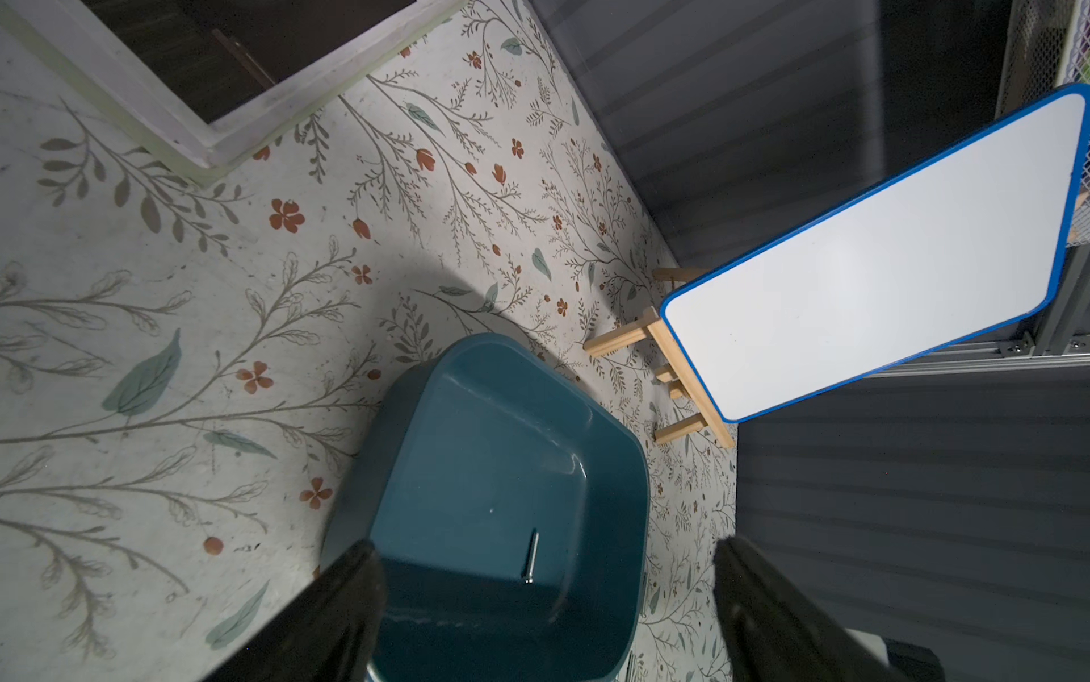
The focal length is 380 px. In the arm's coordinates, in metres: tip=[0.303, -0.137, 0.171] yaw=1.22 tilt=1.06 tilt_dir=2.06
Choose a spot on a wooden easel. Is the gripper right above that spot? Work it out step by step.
Wooden easel: pixel (675, 373)
Where the gripper would land: (307, 499)
Gap right in the image ≈ 0.285 m
Gap up in the image ≈ 0.086 m
Image right, in the arm's axes = (cos(yaw), sin(yaw)) = (cos(1.22), sin(1.22)) = (0.344, 0.939)
Image up, in the arm's axes = (-sin(yaw), cos(yaw)) = (-0.939, 0.344)
Move = gap right × image right + gap up × image up = 0.285 × (0.344, 0.939) + 0.086 × (-0.939, 0.344) = (0.017, 0.297) m
New position = tip + move = (0.303, -0.137) + (0.017, 0.297) = (0.320, 0.160) m
Length of the move = √(0.017² + 0.297²) = 0.297 m
Lined up (within 0.02 m)? 0.297 ≥ 0.02, so no
